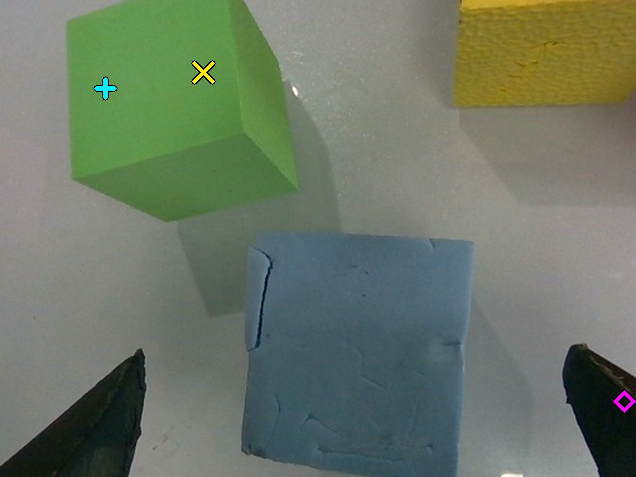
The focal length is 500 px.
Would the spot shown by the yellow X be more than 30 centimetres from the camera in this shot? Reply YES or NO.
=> NO
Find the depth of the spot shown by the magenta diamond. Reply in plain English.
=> In this image, the depth of the spot shown by the magenta diamond is roughly 8.4 centimetres.
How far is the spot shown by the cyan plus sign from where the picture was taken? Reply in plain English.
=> In camera coordinates, the spot shown by the cyan plus sign has a depth of 16.5 centimetres.
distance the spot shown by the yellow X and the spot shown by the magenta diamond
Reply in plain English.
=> The distance of the spot shown by the yellow X from the spot shown by the magenta diamond is about 13.8 centimetres.
